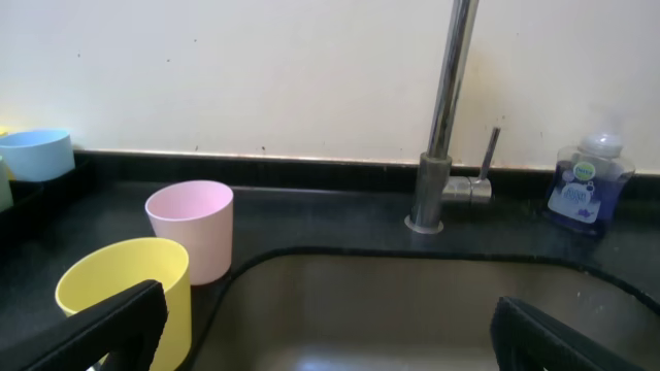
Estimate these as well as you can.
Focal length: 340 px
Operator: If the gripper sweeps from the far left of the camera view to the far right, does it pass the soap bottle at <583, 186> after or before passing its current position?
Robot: after
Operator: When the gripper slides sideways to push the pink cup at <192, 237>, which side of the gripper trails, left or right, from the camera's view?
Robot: right
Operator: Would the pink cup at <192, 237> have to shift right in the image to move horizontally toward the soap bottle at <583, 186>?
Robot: yes
